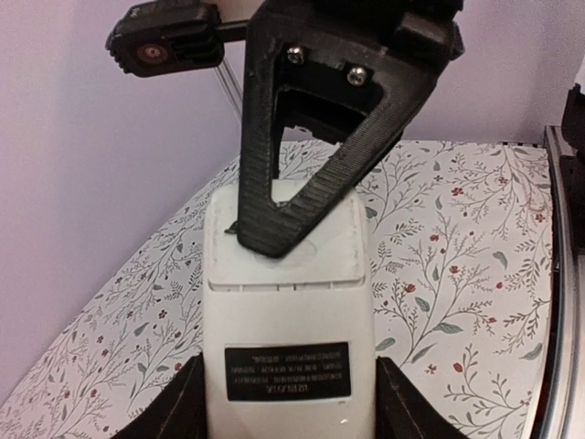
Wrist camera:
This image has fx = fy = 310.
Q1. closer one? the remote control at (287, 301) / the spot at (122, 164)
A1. the remote control at (287, 301)

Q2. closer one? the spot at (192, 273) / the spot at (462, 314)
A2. the spot at (462, 314)

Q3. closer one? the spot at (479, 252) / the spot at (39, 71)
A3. the spot at (479, 252)

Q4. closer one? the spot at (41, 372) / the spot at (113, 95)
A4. the spot at (41, 372)

